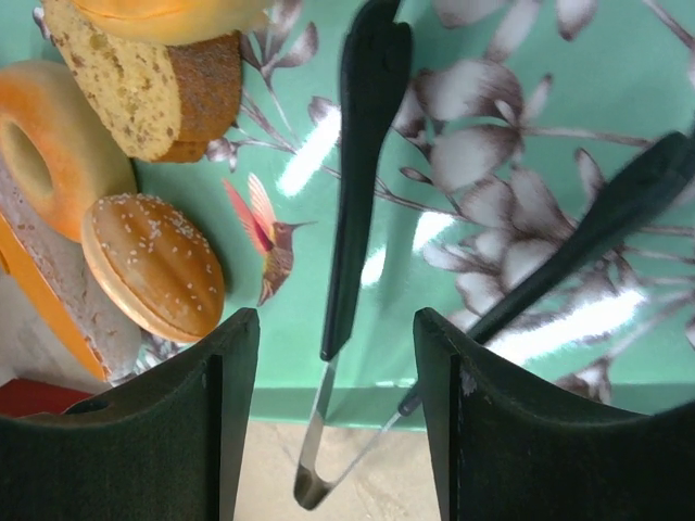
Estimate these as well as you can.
From fingertips to the tray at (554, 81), what's the distance? In cm, please.
=> about 9.2cm
